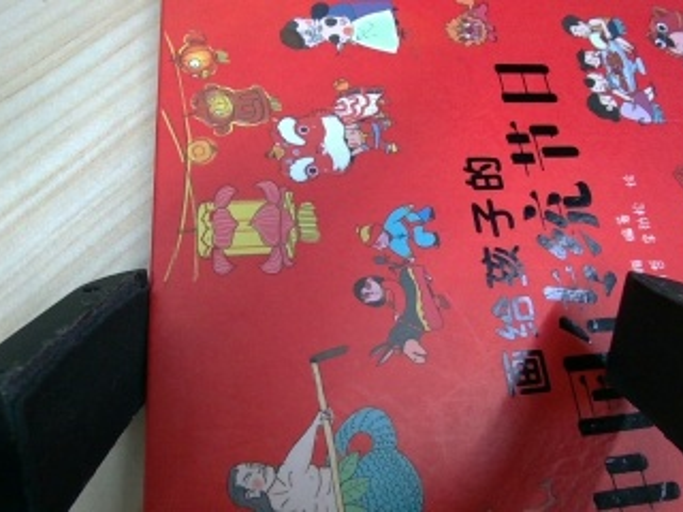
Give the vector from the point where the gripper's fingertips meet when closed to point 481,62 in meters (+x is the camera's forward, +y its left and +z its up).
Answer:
(0.000, -0.025, 0.055)

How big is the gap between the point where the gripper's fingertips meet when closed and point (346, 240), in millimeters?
25

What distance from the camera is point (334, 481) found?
7.9 cm

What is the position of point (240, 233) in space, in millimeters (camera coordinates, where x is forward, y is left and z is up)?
(91, 20, 4)

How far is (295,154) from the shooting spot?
0.320 feet

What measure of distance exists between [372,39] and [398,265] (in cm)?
5.8

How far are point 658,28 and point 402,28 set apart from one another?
0.251ft

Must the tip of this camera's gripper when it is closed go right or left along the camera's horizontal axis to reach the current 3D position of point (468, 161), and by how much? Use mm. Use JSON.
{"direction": "right", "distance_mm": 18}

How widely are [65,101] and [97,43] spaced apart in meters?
0.02

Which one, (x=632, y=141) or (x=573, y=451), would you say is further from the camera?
(x=632, y=141)

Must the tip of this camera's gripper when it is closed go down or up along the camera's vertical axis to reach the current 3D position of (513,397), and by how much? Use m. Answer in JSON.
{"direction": "down", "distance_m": 0.019}

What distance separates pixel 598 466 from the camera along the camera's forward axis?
0.278 ft

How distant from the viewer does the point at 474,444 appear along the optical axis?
8.4 cm

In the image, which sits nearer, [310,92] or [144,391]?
[144,391]

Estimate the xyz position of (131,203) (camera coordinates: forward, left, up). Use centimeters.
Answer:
(10.9, 5.0, 1.2)

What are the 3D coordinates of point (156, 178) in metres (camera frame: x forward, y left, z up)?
(0.094, 0.037, 0.016)

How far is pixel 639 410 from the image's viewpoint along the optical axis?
83 millimetres

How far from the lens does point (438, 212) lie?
0.319 feet

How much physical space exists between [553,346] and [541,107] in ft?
0.19

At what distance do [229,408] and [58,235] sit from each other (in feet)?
0.19

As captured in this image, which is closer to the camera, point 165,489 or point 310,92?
point 165,489

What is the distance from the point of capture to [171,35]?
10.5 cm

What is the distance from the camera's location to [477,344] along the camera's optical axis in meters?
0.09

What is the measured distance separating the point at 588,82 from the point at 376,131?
0.194ft

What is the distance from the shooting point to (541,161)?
0.10m
